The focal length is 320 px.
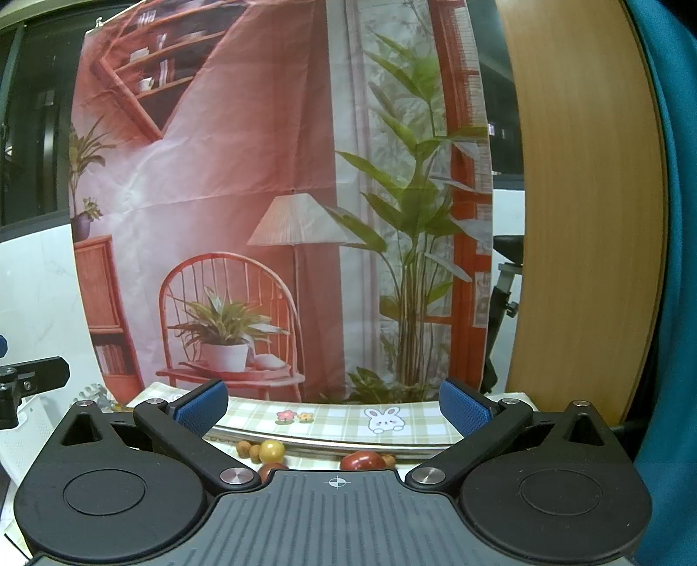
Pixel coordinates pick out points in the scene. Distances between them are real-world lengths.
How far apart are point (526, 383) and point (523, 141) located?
0.53 metres

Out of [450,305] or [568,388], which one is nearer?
[568,388]

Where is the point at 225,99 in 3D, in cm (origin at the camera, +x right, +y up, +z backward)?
(-28.1, 52.4, -68.0)

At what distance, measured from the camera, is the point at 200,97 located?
2.223ft

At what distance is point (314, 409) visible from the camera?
26.78 inches

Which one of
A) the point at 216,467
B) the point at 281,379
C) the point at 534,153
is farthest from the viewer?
the point at 281,379

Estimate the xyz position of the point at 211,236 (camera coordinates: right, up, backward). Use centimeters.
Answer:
(-31.9, 17.8, -78.6)

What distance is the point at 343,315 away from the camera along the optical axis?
83.6 centimetres

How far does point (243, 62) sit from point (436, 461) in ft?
3.01

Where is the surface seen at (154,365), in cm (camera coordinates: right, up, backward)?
(-57.0, -18.8, -90.7)

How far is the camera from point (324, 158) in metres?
0.72

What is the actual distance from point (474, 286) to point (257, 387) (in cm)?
65.9

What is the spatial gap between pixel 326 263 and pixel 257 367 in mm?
353

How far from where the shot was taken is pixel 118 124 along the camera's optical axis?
698 mm

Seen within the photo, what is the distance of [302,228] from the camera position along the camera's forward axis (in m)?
0.77

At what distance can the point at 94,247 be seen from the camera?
2.622ft

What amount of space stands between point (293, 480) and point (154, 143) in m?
0.95

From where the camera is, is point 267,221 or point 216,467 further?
point 267,221

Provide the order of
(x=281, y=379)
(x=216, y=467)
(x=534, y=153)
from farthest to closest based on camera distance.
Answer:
1. (x=281, y=379)
2. (x=534, y=153)
3. (x=216, y=467)

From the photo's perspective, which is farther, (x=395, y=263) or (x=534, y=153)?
(x=395, y=263)

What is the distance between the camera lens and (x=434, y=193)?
73.4cm

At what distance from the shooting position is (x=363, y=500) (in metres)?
0.05

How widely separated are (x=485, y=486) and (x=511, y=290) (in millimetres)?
1107
